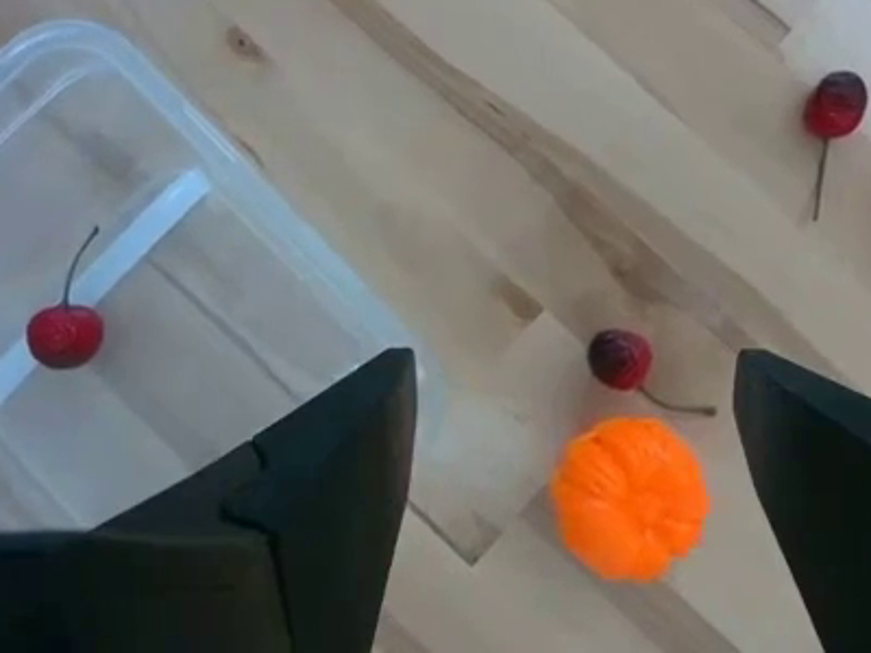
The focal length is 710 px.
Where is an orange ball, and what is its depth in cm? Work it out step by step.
Position in the image: (630, 497)
Edge pixels: (571, 440), (687, 556)
Apparent size = sqrt((687 - 571)^2 + (556 - 440)^2) = 164 px
True size ≈ 5.2 cm
Distance = focal length * true size / apparent size = 710 * 5.2 / 164 = 22.5 cm
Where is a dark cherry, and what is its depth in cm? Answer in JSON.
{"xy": [619, 360], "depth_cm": 24.5}
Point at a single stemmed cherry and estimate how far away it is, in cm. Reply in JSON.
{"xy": [64, 331], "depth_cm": 24.2}
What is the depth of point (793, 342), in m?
0.27
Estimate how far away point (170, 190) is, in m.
0.27
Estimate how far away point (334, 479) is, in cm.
7.0
